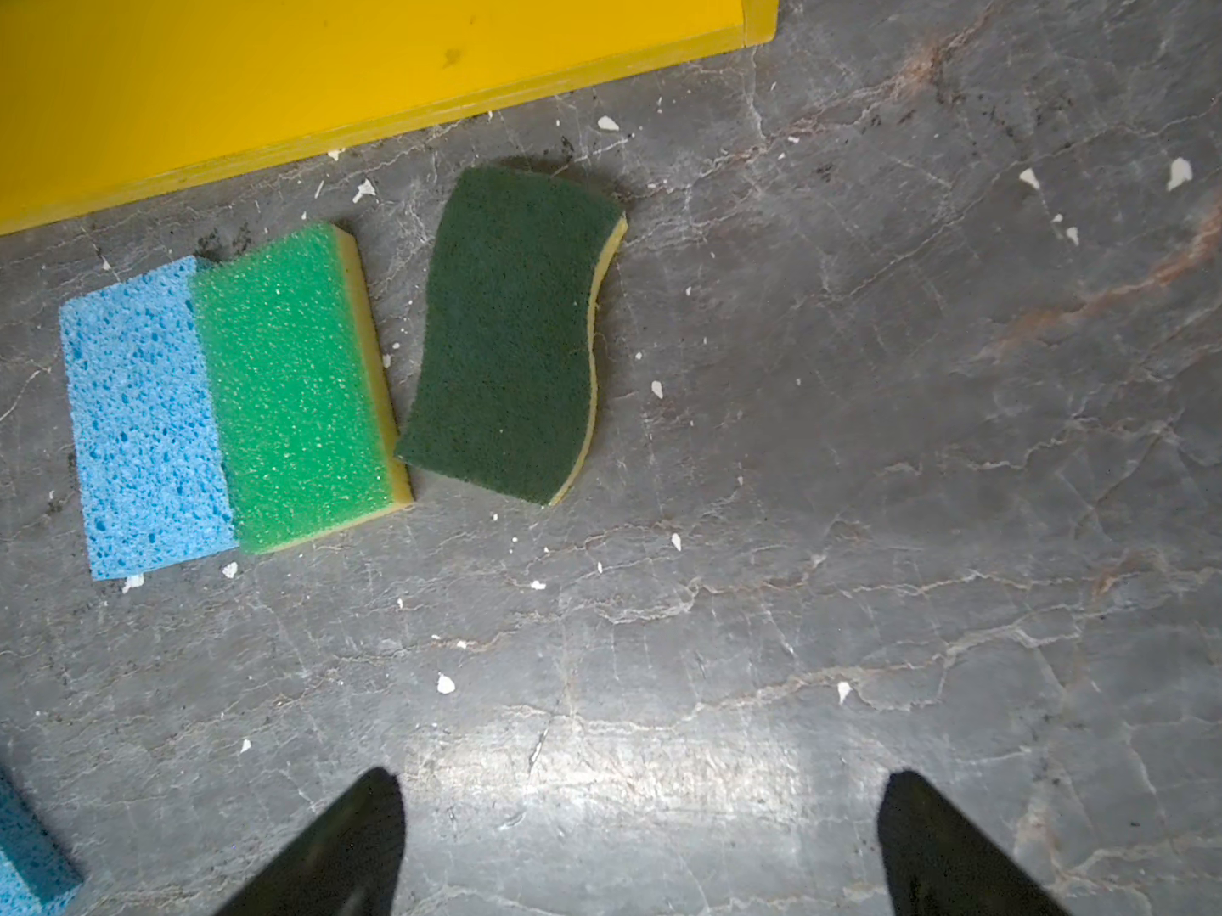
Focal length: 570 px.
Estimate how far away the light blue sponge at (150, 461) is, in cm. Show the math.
Physical size ≈ 12.0 cm
Endpoints: (127, 281), (164, 566)
Size in the image = √((164 − 127)² + (566 − 281)²) = 287 px
Depth = focal length × physical size ÷ size in the image = 570 × 12.0 ÷ 287 = 23.8 cm
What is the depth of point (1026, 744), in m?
0.20
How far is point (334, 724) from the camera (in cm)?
24.3
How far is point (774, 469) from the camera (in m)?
0.22
